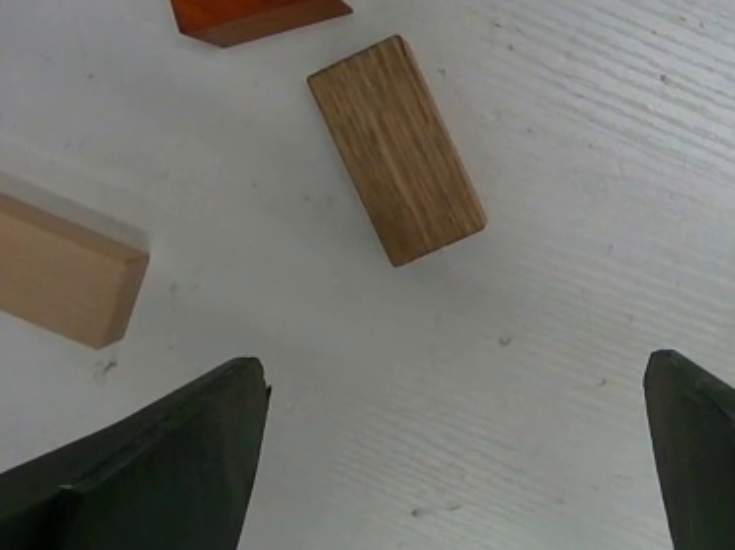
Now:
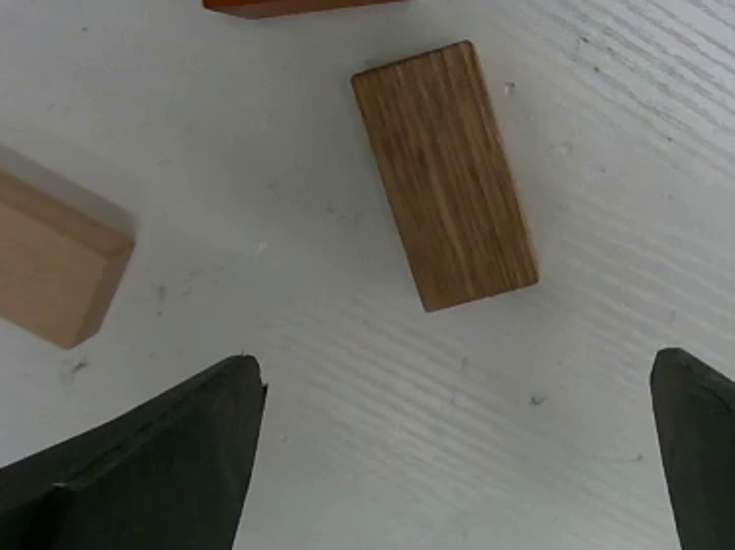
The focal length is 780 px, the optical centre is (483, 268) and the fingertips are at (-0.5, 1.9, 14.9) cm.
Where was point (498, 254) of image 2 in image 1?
[447, 208]
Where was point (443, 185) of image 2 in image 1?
[392, 155]
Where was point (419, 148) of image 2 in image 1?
[369, 127]
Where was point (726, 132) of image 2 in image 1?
[626, 83]
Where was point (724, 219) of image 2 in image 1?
[639, 158]
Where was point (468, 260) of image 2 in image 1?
[423, 216]
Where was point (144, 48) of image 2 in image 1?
[138, 83]
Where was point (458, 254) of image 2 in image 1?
[414, 212]
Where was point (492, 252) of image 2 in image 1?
[441, 206]
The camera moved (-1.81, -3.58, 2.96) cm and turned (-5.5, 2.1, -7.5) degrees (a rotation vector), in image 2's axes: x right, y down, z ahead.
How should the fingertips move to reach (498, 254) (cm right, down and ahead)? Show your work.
Match in image 1: (447, 208)
Lens distortion: small
With the camera's turn undone = (447, 208) rotated by (5.5, -2.1, 7.5) degrees = (431, 126)
Disparity in y = 126 - 254 = -128 px
Pixels from centre = 126 - 268 = -142 px
Depth = (focal length × move down - pixels from centre × move ahead) / disparity = (780 × (-3.58) - (-142) × 2.96) / (-128) = (-2792.4 - (-420.32)) / (-128) = -2372.08 / (-128) = 18.5 cm
Right of the camera = (x - centre x) × depth / focal length = (498 - 483) × 18.5 / 780 = 0.4 cm
Down from the camera = (y - centre y) × depth / focal length = (254 - 268) × 18.5 / 780 = -0.3 cm
From the fingertips = (right, down, depth) - fingertips = (0.4, -0.3, 18.5) - (-0.5, 1.9, 14.9) = (0.9, -2.2, 3.6) cm
Is that point where the fingertips would close? no
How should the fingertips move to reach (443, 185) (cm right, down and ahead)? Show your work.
Match in image 1: (392, 155)
Lens distortion: small
With the camera's turn undone = (392, 155) rotated by (5.5, -2.1, 7.5) degrees = (382, 64)
Disparity in y = 64 - 185 = -121 px
Pixels from centre = 64 - 268 = -204 px
Depth = (focal length × move down - pixels from centre × move ahead) / disparity = (780 × (-3.58) - (-204) × 2.96) / (-121) = (-2792.4 - (-603.84)) / (-121) = -2188.56 / (-121) = 18.1 cm
Right of the camera = (x - centre x) × depth / focal length = (443 - 483) × 18.1 / 780 = -0.9 cm
Down from the camera = (y - centre y) × depth / focal length = (185 - 268) × 18.1 / 780 = -1.9 cm
From the fingertips = (right, down, depth) - fingertips = (-0.9, -1.9, 18.1) - (-0.5, 1.9, 14.9) = (-0.4, -3.8, 3.2) cm
Is that point where the fingertips would close? no
